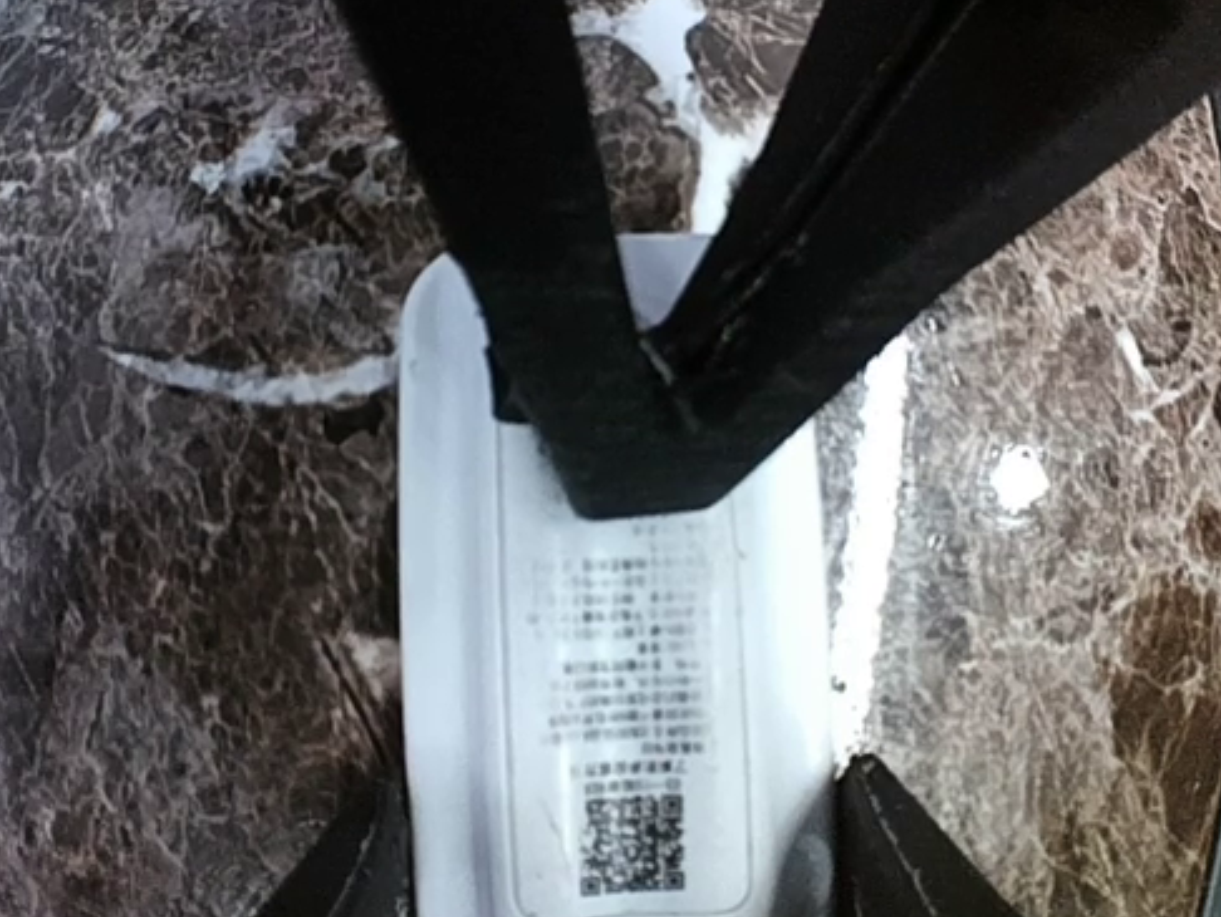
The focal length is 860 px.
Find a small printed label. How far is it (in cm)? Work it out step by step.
Position in the image: (621, 634)
Edge pixels: (506, 677), (742, 666)
Span in the image = sqrt((742 - 506)^2 + (677 - 666)^2) = 236 px
Physical span: about 2.4 cm
Depth = focal length * physical span / span in the image = 860 * 2.4 / 236 = 8.7 cm
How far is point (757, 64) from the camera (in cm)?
13.4
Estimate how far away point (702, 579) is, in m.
0.086
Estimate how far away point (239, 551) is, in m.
0.105
